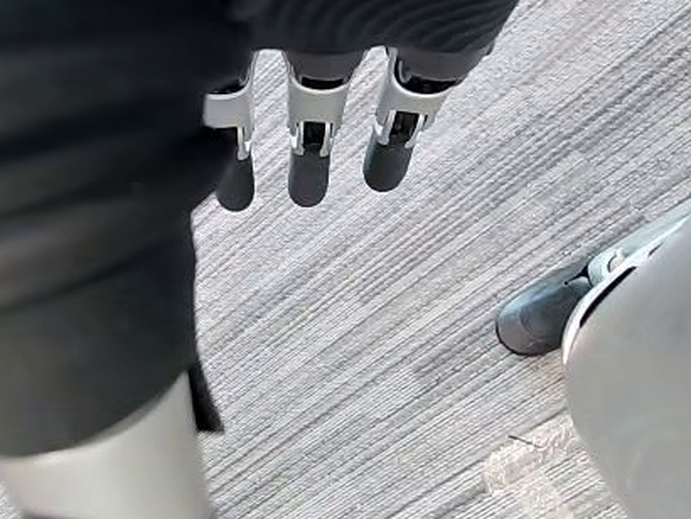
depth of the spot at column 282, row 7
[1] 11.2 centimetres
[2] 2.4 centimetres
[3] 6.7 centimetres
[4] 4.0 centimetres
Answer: 3
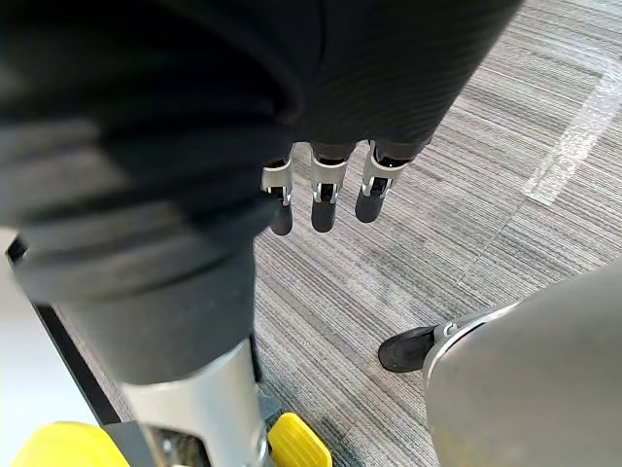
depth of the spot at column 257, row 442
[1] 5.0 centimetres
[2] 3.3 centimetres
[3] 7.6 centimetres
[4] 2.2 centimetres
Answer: 3
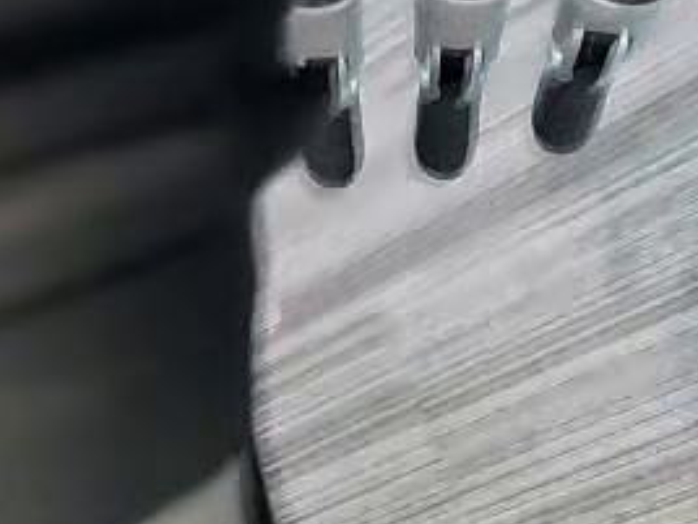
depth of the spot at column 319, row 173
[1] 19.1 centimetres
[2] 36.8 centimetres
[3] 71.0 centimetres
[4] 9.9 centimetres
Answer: 1
